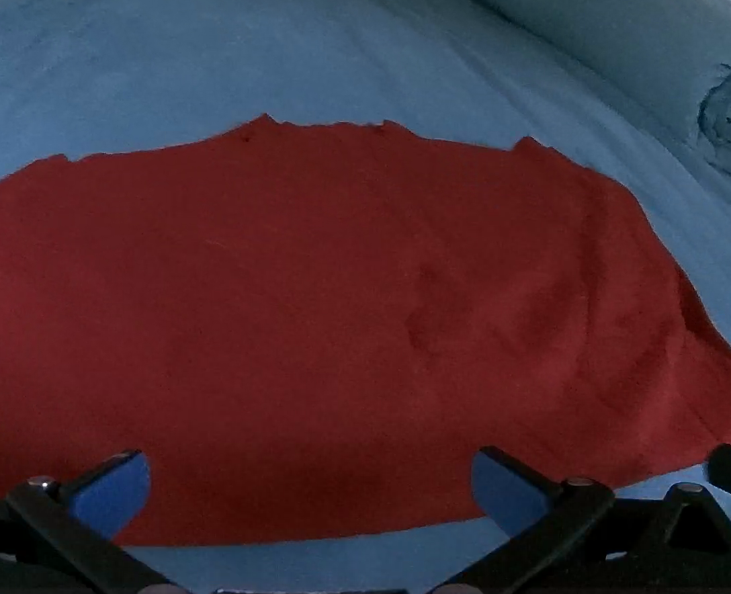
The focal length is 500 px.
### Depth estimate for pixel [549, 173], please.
about 349 mm

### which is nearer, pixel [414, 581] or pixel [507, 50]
pixel [414, 581]

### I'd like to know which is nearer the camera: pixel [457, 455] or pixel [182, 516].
pixel [182, 516]

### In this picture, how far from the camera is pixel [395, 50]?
about 538 mm

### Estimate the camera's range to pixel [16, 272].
about 209 mm

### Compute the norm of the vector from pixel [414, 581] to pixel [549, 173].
about 302 mm

